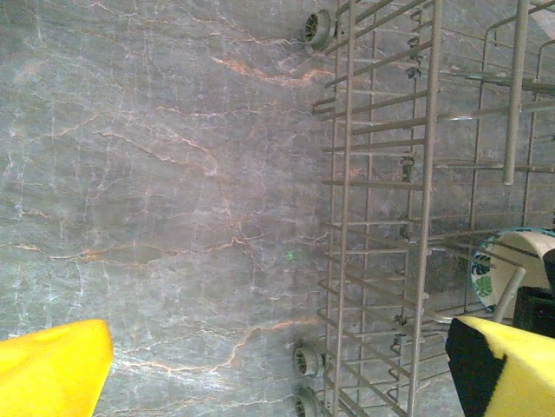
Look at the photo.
Is the point at column 489, row 298 further back in the scene than the point at column 367, row 52? Answer yes or no. yes
Is the point at column 200, row 230 further back in the scene than the point at column 498, row 330? Answer yes or no. yes
Is the point at column 391, row 285 further back in the scene than the point at column 161, row 117? Answer yes or no. yes
Please report the distance between the lens and the point at column 81, row 126. 268 millimeters
